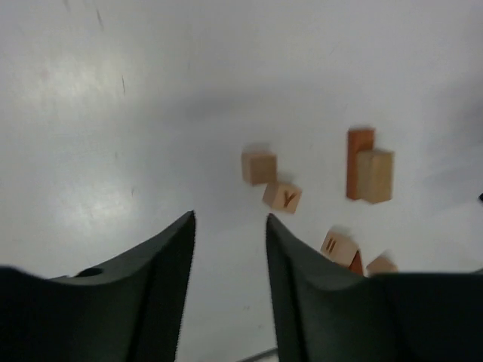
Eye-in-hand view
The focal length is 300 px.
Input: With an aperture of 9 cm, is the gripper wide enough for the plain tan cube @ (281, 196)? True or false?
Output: true
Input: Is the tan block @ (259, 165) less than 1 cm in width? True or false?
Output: false
